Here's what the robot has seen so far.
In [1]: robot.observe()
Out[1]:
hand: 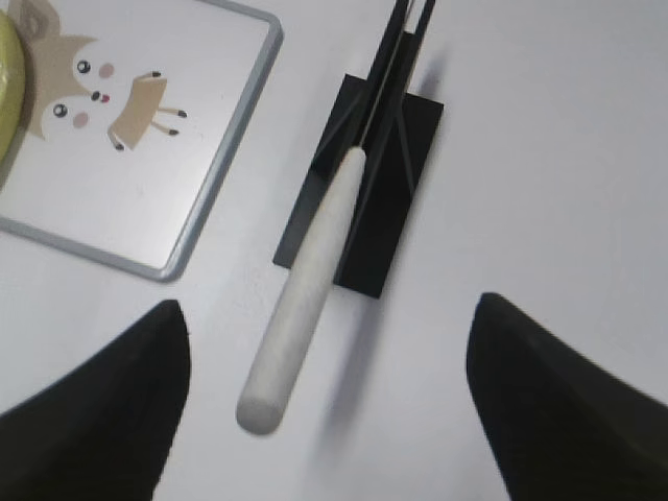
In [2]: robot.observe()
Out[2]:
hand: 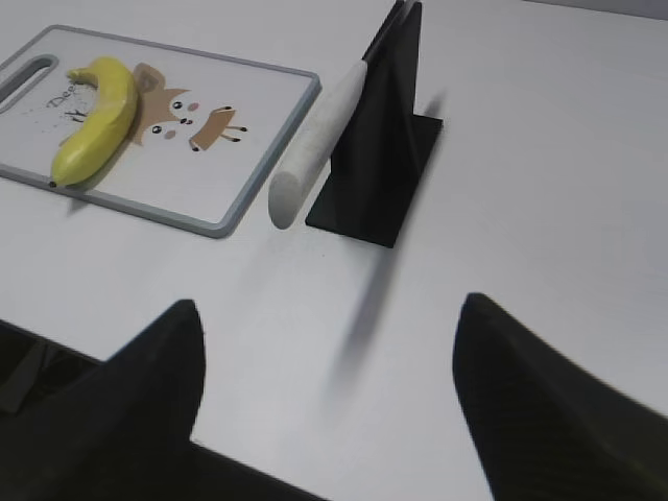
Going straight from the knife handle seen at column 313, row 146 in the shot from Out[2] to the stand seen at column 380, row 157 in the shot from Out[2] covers 14 cm.
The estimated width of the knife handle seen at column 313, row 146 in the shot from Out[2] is 2 cm.
